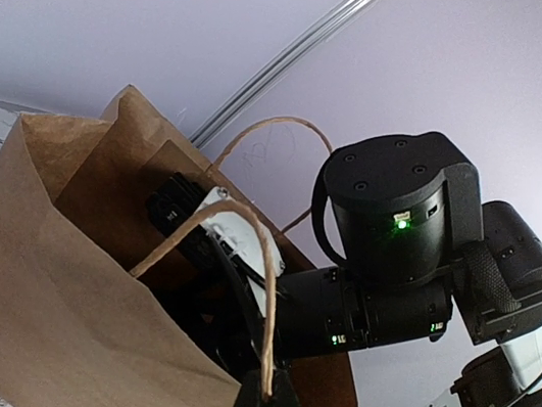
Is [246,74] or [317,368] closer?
[317,368]

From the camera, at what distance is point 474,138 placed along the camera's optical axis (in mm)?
584

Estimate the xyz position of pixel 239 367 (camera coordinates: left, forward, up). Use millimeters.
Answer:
(17, 179, -92)

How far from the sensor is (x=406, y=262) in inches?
5.87

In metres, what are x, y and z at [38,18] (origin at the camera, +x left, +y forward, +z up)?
(0.360, 0.398, 0.287)

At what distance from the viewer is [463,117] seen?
59.6cm

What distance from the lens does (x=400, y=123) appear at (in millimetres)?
658

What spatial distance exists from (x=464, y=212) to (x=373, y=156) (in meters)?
0.05

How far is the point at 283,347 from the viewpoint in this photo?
19.4 centimetres

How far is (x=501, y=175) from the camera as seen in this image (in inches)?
21.85

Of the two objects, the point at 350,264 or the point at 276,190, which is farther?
the point at 276,190

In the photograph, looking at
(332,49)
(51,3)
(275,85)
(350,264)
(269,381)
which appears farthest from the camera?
(275,85)

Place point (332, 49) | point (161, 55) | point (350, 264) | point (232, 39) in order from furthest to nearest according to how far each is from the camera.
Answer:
point (332, 49), point (232, 39), point (161, 55), point (350, 264)

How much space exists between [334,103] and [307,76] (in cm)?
10.1

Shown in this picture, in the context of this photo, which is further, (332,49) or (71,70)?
(332,49)

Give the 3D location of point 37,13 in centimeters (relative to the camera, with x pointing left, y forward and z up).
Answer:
(35.8, 39.0, 29.3)

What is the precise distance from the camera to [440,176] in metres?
0.13

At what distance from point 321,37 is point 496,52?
40.1 centimetres

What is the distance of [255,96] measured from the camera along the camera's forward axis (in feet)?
2.71

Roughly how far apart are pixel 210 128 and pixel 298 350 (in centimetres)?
75.1

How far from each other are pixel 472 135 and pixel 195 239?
24.07 inches

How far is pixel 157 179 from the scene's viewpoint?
21.8cm

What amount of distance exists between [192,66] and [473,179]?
0.66 metres
